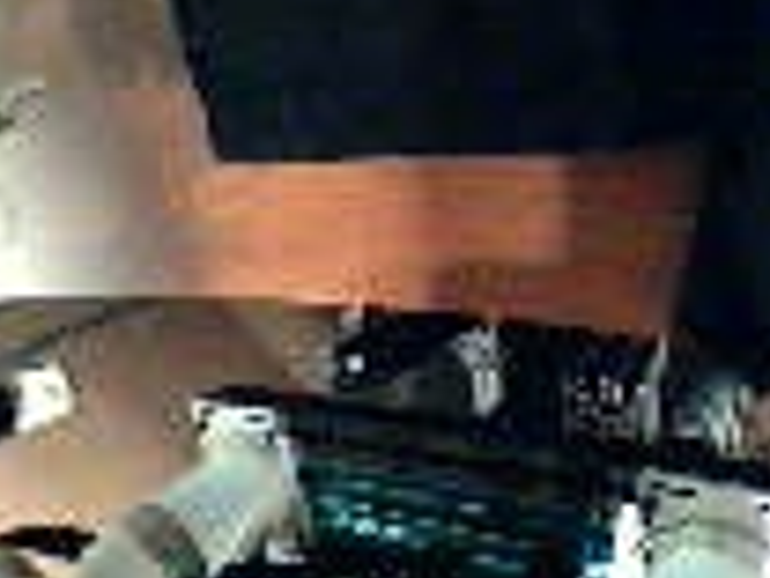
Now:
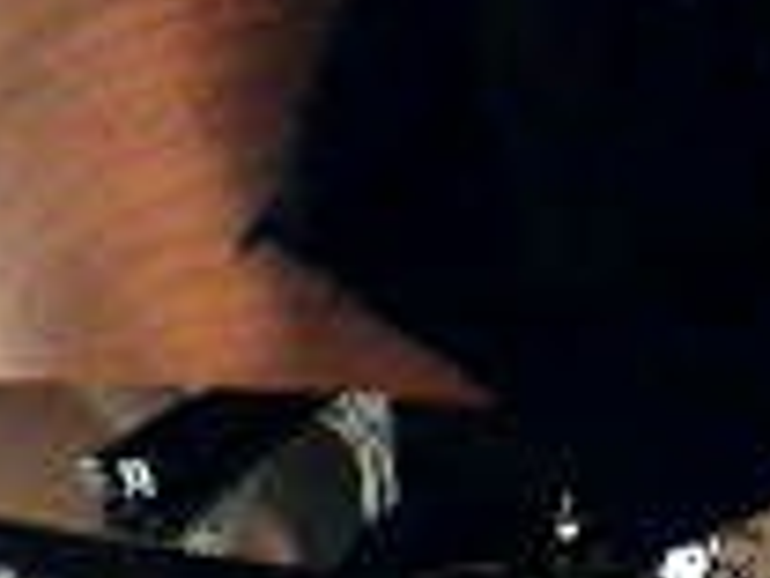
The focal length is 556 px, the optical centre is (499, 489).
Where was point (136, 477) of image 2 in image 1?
[354, 363]
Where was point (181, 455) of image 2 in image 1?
[377, 353]
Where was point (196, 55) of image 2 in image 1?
[429, 214]
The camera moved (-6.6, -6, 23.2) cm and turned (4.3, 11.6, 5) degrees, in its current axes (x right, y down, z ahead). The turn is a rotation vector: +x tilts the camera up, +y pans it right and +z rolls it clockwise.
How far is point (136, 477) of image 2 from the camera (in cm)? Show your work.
Match in image 1: (354, 363)
Lens distortion: too large to triangulate
Depth by eye ≈ 24.3 cm
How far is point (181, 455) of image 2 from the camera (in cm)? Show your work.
Match in image 1: (377, 353)
Lens distortion: too large to triangulate
Depth by eye ≈ 26.7 cm
